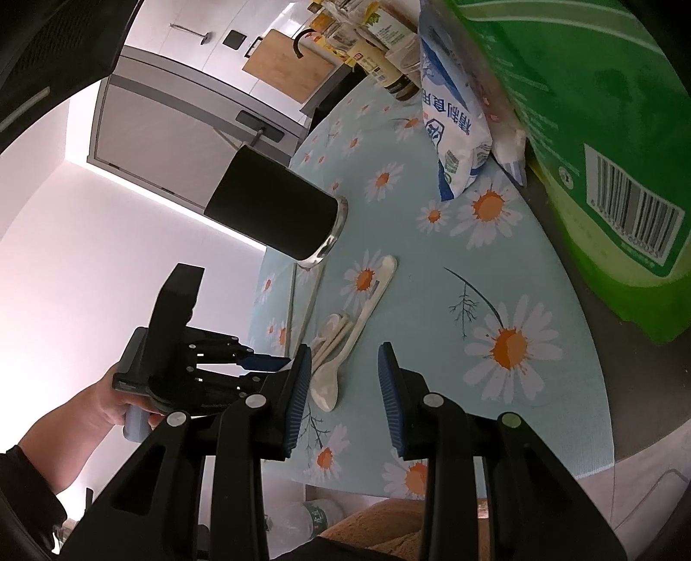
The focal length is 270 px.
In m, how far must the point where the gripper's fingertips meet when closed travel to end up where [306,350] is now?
0.02

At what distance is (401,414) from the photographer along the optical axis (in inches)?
2.97

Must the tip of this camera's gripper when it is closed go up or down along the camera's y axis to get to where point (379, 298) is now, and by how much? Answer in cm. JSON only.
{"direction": "up", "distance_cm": 2.6}

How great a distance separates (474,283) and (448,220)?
2.55 inches

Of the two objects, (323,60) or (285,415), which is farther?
(323,60)

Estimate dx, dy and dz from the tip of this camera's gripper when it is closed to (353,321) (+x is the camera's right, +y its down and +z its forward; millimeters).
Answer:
(9, -3, 122)

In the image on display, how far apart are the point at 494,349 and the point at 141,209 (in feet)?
6.46

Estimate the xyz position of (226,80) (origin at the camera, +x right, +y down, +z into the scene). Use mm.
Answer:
(-565, -1010, 908)

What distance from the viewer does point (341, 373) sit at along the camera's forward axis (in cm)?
23.4

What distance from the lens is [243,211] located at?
0.29 metres

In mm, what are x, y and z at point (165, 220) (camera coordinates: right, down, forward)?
(-1200, -448, 1463)

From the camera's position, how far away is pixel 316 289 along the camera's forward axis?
12.96 inches

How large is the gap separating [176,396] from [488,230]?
0.26m

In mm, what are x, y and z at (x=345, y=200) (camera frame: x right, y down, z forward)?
(4, -121, 360)

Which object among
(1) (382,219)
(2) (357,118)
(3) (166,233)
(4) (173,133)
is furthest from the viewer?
(3) (166,233)

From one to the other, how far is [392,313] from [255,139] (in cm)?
138.4

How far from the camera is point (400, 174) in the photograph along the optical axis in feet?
0.91

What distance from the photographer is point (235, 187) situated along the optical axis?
27.1 centimetres

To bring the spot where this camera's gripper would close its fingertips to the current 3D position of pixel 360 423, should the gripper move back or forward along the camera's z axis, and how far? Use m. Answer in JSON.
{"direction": "forward", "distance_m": 0.063}

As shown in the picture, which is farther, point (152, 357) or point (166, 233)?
point (166, 233)

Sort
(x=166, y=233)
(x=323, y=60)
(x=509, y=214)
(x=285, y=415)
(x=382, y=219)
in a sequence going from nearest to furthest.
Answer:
1. (x=285, y=415)
2. (x=509, y=214)
3. (x=382, y=219)
4. (x=323, y=60)
5. (x=166, y=233)

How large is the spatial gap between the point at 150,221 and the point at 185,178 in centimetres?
37.8

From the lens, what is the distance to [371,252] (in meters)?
0.27

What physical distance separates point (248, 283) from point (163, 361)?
5.526 feet

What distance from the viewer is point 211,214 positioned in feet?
0.96

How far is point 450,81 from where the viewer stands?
11.0 centimetres

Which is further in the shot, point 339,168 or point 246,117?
point 246,117
